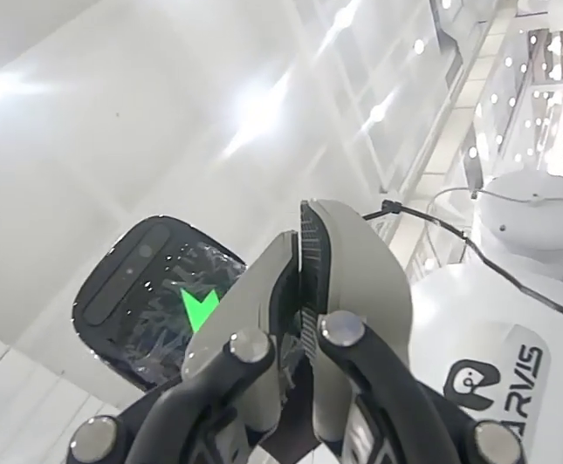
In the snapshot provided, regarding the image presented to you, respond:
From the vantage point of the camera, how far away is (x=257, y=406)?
0.283 ft

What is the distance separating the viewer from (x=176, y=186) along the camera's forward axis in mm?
3799

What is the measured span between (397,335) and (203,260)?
1.031 feet

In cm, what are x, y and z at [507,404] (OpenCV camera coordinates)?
(13.3, 9.9, 23.7)

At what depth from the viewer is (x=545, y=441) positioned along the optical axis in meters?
0.220

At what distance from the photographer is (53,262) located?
3.342 m

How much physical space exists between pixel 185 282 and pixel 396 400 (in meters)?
0.323

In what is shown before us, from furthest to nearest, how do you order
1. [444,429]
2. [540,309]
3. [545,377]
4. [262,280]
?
[540,309], [545,377], [262,280], [444,429]

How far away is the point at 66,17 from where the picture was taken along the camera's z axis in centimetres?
310.1

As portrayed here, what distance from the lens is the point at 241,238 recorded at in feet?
13.900

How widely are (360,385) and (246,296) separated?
34mm

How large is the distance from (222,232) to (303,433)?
12.496 ft

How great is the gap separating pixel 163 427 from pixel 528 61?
7188 mm

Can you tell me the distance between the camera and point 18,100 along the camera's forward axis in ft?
9.836

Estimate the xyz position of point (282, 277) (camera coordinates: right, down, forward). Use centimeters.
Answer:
(0.1, 1.1, 11.0)

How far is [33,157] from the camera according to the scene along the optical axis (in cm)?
312.1

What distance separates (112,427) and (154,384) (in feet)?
1.040

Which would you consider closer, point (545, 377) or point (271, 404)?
point (271, 404)

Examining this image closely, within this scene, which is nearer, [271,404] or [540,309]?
[271,404]

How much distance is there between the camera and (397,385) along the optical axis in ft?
0.257

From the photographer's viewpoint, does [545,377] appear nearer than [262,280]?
No

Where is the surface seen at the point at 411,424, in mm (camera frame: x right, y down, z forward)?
(23, 33, 72)

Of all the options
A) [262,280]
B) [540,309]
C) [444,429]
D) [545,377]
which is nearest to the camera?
[444,429]
